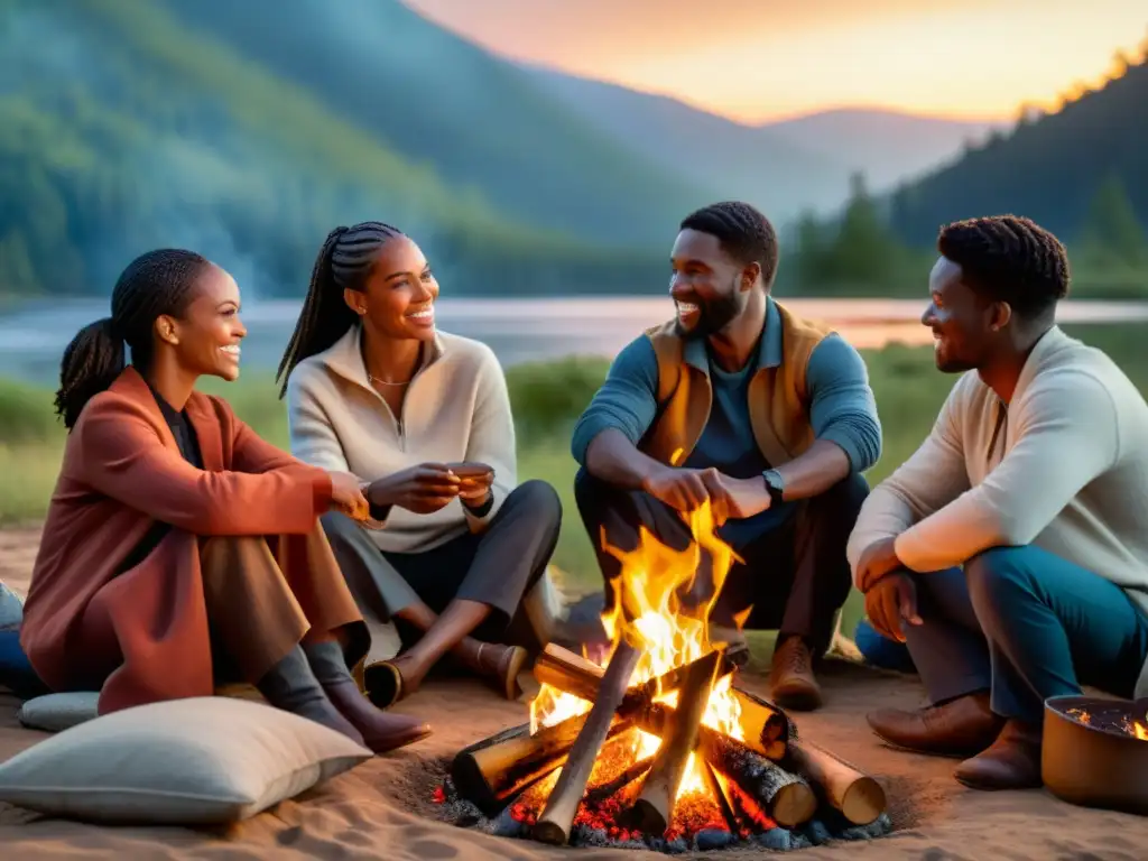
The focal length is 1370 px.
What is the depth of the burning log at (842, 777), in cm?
320.1
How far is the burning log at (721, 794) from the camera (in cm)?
333.4
